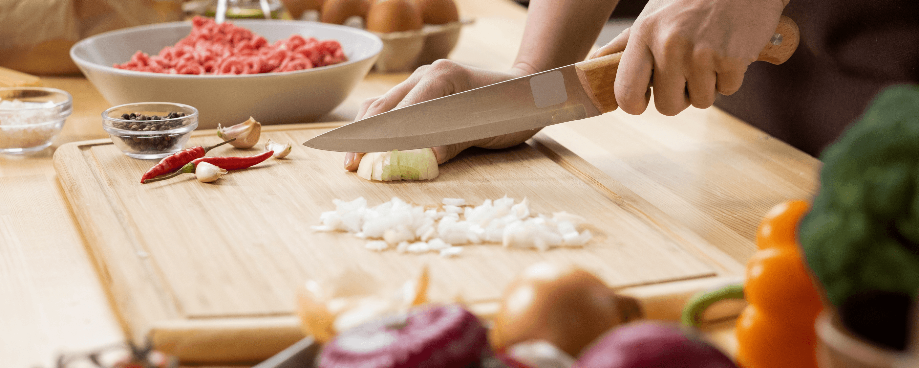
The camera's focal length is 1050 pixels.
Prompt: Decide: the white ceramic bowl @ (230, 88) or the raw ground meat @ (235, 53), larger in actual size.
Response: Going with the white ceramic bowl.

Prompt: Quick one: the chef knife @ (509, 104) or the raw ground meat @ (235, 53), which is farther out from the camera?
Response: Probably the raw ground meat.

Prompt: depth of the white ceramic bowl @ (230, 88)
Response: Maybe 81 cm.

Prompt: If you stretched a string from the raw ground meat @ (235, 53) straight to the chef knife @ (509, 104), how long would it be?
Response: Around 30 cm, point to point.

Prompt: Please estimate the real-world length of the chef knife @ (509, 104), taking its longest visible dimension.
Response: Roughly 34 cm.

